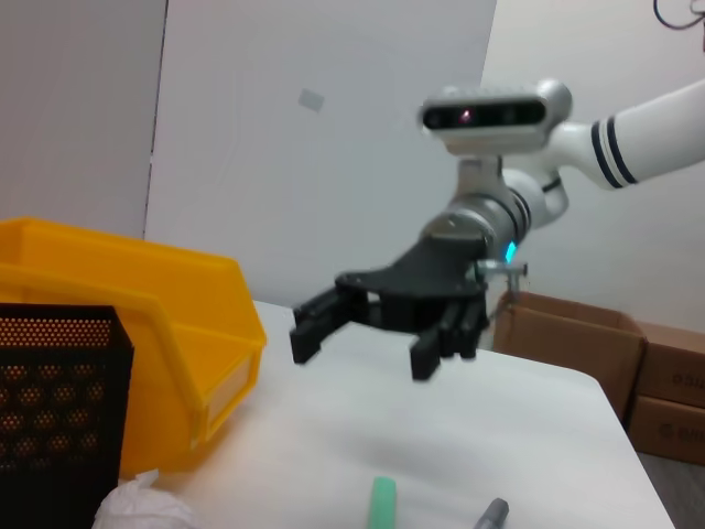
What's nearer the camera in this picture, the spot at [467, 17] or the spot at [538, 41]?
spot at [467, 17]

What's the z-distance of the spot at [57, 354] from the camera in m?
0.33

Estimate the camera's range to the spot at [181, 79]. (Unit: m)
0.86

Estimate how far the spot at [57, 354] lies from the spot at [538, 41] in the physical scene. (Unit: m)
2.57

How far is the spot at [467, 17] to the spot at [181, 79] in m?
0.36

Say which is more distant from the camera: the spot at [672, 494] or the spot at [143, 31].
spot at [672, 494]

